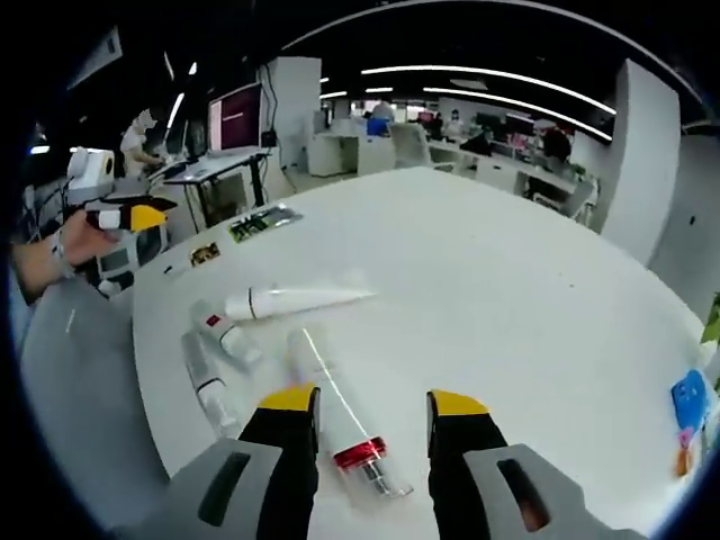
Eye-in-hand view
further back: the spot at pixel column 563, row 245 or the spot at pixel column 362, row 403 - the spot at pixel column 563, row 245
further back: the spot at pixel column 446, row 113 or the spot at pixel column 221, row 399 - the spot at pixel column 446, row 113
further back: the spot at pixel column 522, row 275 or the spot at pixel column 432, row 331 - the spot at pixel column 522, row 275
